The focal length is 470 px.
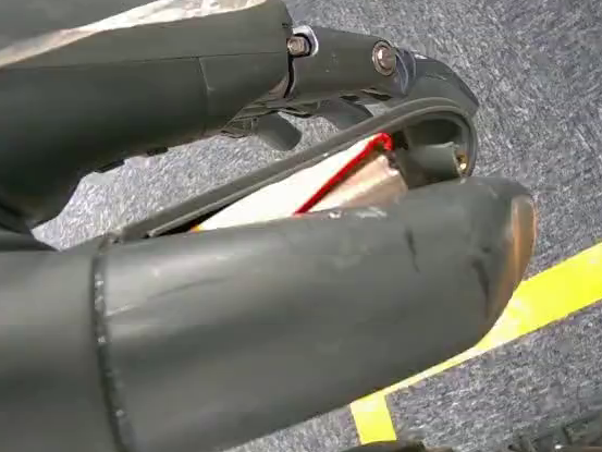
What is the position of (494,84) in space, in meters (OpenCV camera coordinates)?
(0.278, -0.204, 0.639)

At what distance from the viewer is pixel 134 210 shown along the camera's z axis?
1.099 m

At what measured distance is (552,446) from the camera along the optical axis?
0.481 m

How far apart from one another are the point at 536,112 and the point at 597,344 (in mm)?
306

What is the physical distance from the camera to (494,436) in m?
0.540

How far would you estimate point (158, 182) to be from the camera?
1.066 m

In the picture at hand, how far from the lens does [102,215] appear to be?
3.836 ft

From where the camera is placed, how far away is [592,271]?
1.679 feet

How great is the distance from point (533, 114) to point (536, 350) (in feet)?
1.012

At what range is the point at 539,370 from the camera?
524 mm

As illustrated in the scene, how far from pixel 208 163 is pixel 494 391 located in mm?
687

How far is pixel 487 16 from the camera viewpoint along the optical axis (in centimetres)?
67.1

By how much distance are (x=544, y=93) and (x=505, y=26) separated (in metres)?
0.130

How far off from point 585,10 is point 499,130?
0.195 meters

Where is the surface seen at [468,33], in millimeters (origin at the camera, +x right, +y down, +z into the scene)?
(256, -295, 683)

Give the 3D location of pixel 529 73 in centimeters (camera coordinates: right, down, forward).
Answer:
(31.7, -21.2, 61.1)

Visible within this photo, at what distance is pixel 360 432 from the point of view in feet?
2.136

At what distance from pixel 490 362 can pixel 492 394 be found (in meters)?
0.039
